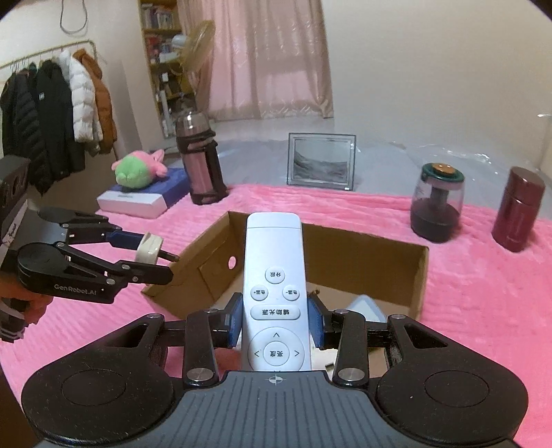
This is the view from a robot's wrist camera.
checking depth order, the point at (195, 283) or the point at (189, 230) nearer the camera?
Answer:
It's the point at (195, 283).
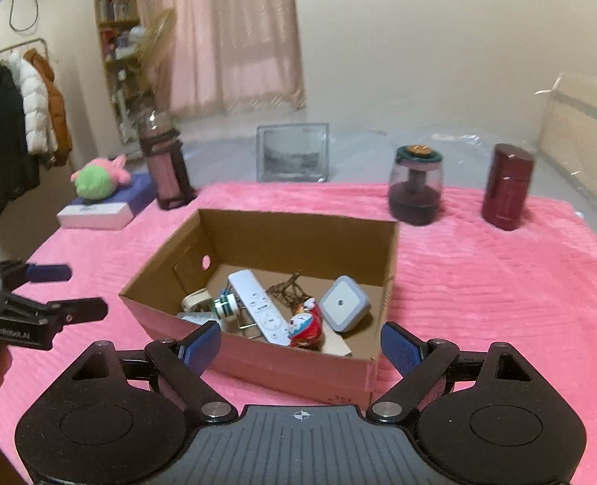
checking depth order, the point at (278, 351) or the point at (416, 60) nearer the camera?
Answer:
It's the point at (278, 351).
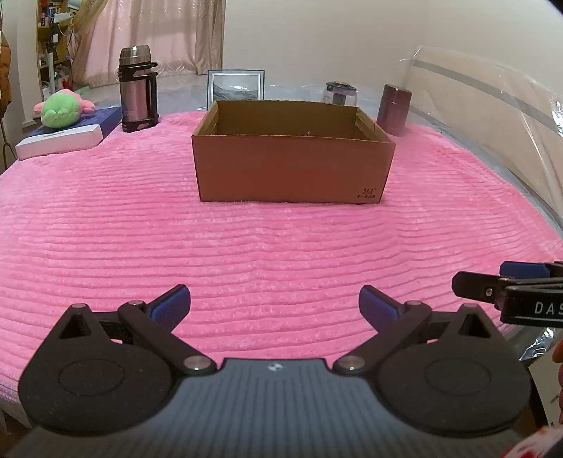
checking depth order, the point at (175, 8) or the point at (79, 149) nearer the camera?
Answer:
It's the point at (79, 149).
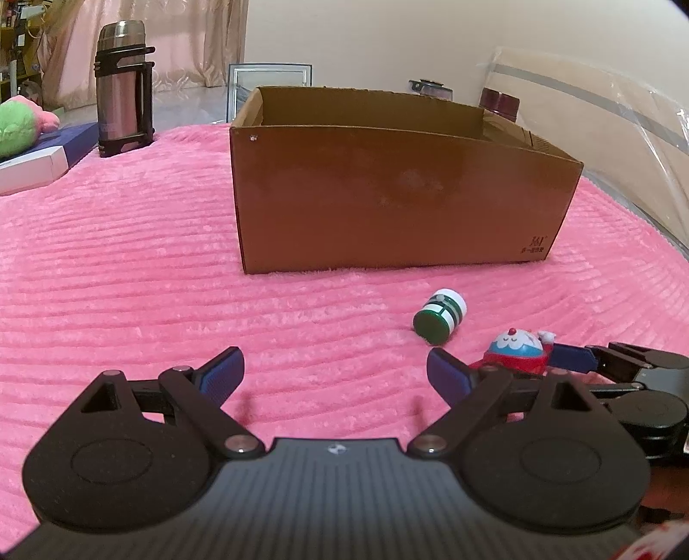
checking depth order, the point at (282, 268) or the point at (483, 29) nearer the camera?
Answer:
It's the point at (282, 268).
